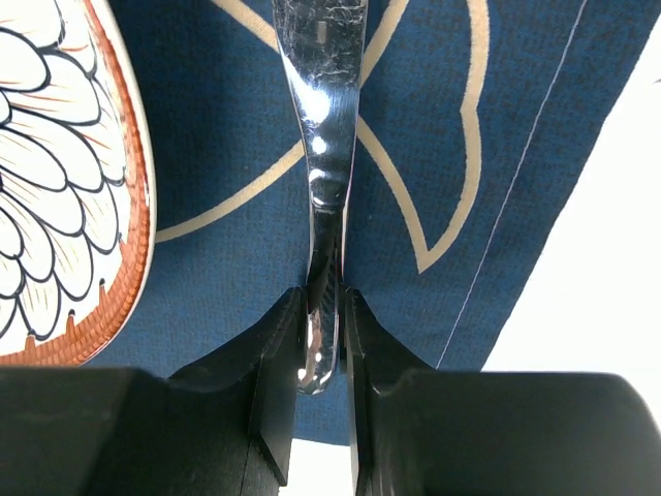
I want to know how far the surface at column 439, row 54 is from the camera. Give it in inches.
Roughly 4.3 in
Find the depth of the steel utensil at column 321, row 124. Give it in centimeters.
Roughly 11.2 cm
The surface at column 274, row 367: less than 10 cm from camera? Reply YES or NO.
YES
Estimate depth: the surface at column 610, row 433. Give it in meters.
Roughly 0.030 m
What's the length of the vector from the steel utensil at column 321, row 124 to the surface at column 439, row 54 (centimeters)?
Roughly 3.7 cm
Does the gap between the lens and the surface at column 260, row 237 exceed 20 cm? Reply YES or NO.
NO
